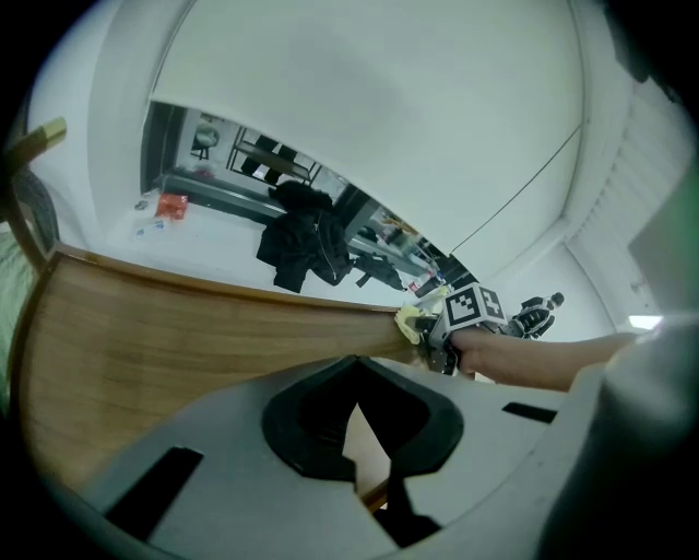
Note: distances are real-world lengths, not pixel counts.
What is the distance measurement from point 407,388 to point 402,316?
1.025 feet

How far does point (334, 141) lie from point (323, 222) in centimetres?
32.4

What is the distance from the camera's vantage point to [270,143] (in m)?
1.112

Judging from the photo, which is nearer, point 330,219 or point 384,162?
point 384,162

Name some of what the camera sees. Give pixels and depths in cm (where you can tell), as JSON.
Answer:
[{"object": "cloth", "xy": [409, 321], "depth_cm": 34.8}, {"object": "shelf", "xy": [165, 339]}]

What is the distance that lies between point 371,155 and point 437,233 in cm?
65.3

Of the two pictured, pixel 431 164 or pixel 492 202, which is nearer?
pixel 431 164

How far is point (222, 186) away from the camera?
0.572 meters

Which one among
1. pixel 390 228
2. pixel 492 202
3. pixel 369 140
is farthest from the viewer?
pixel 390 228

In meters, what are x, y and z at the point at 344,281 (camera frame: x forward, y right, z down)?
(0.800, -0.039, 0.023)

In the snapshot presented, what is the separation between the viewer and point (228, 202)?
1.790 feet

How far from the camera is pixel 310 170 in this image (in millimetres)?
1315

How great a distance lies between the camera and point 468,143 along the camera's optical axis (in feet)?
1.641

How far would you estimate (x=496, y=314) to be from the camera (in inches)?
7.68

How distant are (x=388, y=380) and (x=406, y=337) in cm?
29.3

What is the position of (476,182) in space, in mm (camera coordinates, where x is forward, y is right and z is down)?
(676, 655, -501)

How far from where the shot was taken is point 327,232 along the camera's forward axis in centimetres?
68.9

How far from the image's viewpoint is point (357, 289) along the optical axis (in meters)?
0.836
